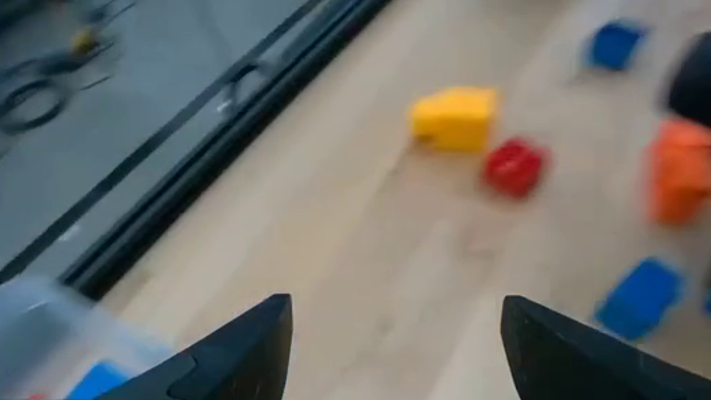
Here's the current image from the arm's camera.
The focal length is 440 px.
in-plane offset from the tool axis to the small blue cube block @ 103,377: 13.2 cm to the left and 7.6 cm down
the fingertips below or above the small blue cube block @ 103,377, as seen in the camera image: above
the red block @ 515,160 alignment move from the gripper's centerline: 9.3 cm to the right and 0.9 cm up
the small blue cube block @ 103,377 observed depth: 20.9 cm
